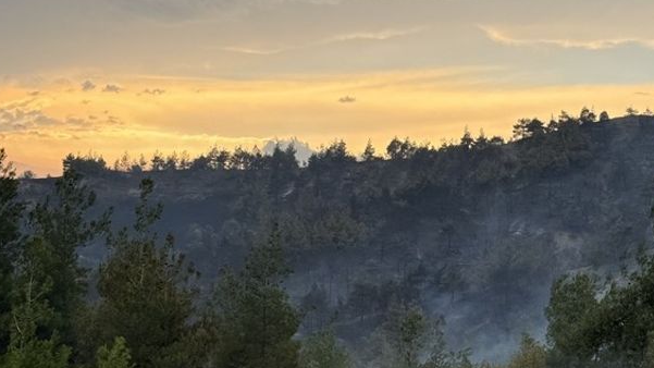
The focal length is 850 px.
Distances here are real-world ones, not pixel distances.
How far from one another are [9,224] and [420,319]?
729 inches

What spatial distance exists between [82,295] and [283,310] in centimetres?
882

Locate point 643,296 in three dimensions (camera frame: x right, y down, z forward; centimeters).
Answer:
(1030, 367, 2722)

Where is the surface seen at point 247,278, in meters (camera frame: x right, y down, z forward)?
(-3.30, 3.95, 35.51)

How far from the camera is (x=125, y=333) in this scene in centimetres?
3121

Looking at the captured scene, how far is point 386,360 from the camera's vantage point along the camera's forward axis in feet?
207

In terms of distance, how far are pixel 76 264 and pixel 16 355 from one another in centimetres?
1494

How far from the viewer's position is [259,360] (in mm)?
33750

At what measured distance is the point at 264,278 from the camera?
34895 mm

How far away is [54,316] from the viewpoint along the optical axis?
31.4m

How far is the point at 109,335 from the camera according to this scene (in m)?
31.4

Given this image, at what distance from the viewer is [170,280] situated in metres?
32.4

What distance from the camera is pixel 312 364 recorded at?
3654 cm

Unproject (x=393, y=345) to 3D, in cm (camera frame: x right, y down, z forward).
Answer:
(545, 1326, 6894)

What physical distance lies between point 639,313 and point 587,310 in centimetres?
281

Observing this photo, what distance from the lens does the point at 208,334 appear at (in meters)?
32.3

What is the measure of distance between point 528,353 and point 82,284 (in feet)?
61.4
